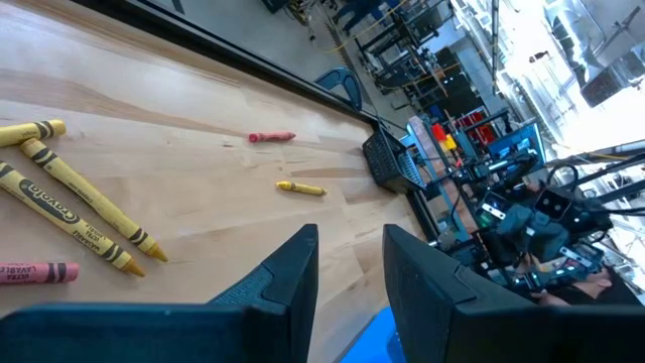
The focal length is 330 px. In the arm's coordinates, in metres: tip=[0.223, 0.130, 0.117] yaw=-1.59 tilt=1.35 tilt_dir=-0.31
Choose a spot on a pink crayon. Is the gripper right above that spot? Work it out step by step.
Pink crayon: at (16, 272)
Spot straight below the gripper: (133, 349)
Error right in the picture ≈ -0.062 m
Error up in the picture ≈ 0.008 m
Picture right, in the arm's axes = (cos(yaw), sin(yaw)) = (cos(-1.59), sin(-1.59)) = (-0.019, -1.000)
Picture up, in the arm's axes = (-sin(yaw), cos(yaw)) = (1.000, -0.019)
Move = error right × picture right + error up × picture up = -0.062 × (-0.019, -1.000) + 0.008 × (1.000, -0.019) = (0.009, 0.062) m
New position = tip + move = (0.223, 0.130) + (0.009, 0.062) = (0.232, 0.192) m
Distance to move = √(0.009² + 0.062²) = 0.063 m
Lined up (within 0.02 m)? 0.063 ≥ 0.02, so no
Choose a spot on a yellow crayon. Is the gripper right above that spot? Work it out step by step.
Yellow crayon: at (34, 149)
Spot straight below the gripper: (133, 349)
Error right in the picture ≈ -0.092 m
Error up in the picture ≈ 0.065 m
Picture right, in the arm's axes = (cos(yaw), sin(yaw)) = (cos(-1.59), sin(-1.59)) = (-0.019, -1.000)
Picture up, in the arm's axes = (-sin(yaw), cos(yaw)) = (1.000, -0.019)
Move = error right × picture right + error up × picture up = -0.092 × (-0.019, -1.000) + 0.065 × (1.000, -0.019) = (0.067, 0.091) m
New position = tip + move = (0.223, 0.130) + (0.067, 0.091) = (0.290, 0.221) m
Distance to move = √(0.067² + 0.091²) = 0.113 m
Lined up (within 0.02 m)? 0.113 ≥ 0.02, so no
